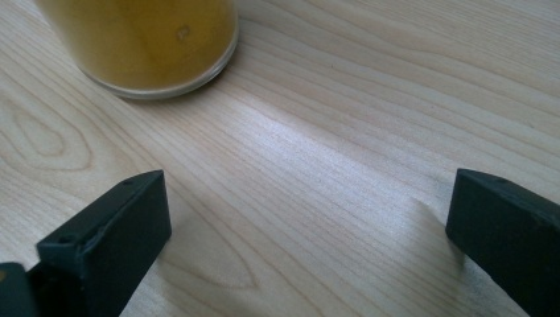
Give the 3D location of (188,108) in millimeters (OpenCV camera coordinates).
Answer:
(-23, -12, 71)

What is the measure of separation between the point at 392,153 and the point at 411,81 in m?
0.024

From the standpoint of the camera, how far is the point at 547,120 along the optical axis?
70 mm

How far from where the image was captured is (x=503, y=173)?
0.209 ft

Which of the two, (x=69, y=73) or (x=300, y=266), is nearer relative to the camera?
(x=300, y=266)

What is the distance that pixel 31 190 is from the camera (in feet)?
0.200

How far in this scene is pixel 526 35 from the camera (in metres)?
0.084

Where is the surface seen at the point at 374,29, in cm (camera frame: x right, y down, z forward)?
(2.8, -3.8, 8.5)

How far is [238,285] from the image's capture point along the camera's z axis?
0.173ft

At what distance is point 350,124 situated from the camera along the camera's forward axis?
0.227 ft

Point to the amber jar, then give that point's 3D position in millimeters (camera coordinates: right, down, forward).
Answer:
(144, 40), at (-26, -22, 54)

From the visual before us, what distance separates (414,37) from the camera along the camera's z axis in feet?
0.273

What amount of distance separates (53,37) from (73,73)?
17mm

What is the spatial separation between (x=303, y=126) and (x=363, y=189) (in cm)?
2.0

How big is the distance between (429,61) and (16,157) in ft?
0.346

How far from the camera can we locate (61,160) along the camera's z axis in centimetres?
6.4
